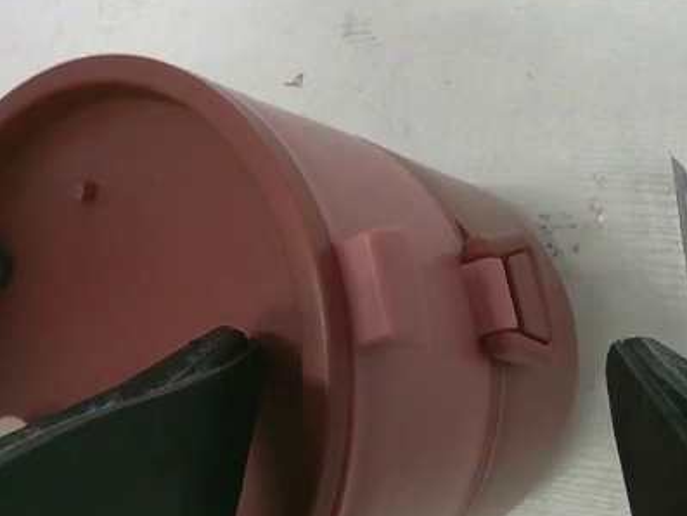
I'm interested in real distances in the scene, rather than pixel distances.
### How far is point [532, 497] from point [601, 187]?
121 millimeters

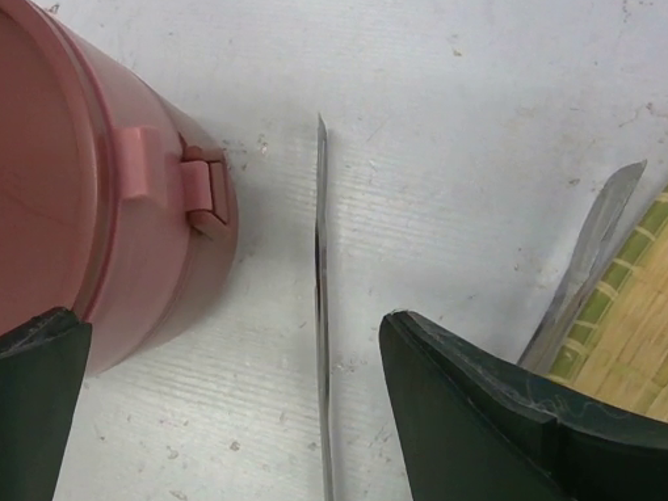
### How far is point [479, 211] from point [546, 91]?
67 millimeters

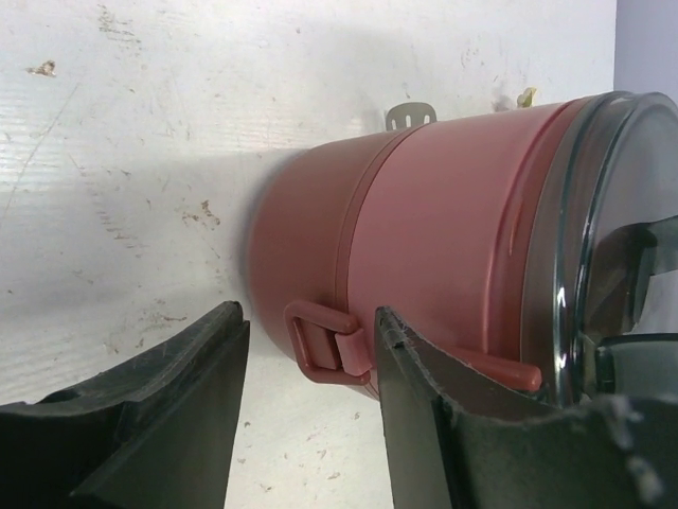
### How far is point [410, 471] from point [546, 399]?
72 millimeters

